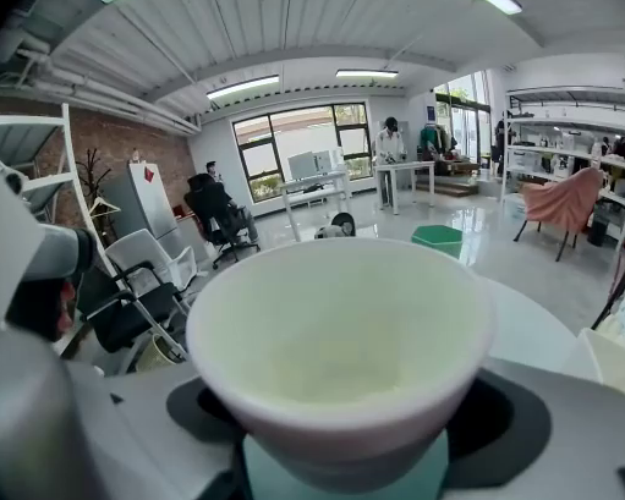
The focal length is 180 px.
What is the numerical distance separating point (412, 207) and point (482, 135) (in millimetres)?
4861

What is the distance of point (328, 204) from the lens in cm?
426.0

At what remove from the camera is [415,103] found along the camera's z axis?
3.94 meters

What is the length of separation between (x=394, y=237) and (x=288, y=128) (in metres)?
4.05

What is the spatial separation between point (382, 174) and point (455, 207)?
1.34 metres

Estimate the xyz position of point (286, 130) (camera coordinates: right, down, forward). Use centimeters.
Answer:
(-71.8, -300.3, 429.2)

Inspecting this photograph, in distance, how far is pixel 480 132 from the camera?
3.90 m

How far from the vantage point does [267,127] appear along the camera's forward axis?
4.21 m

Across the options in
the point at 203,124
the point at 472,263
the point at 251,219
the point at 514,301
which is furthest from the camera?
the point at 203,124

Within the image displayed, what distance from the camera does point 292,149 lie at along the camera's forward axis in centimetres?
449.2

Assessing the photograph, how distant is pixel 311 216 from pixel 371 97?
3.64 metres

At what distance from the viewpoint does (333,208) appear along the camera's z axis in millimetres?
3839

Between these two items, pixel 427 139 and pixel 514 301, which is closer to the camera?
pixel 514 301

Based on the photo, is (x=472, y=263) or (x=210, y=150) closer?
(x=472, y=263)

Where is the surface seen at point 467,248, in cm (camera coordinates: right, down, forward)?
(143.0, -3.0, 135.9)

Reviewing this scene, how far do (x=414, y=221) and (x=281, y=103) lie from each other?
4137 millimetres

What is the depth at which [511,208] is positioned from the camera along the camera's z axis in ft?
5.36

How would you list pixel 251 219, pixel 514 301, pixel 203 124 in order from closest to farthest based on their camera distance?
pixel 514 301 → pixel 251 219 → pixel 203 124

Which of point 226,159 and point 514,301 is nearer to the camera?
point 514,301

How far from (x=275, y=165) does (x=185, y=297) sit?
13.054 feet

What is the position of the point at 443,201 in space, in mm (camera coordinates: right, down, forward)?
(2325, -929, 2794)

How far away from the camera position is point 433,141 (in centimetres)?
410.8

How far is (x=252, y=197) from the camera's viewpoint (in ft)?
15.86
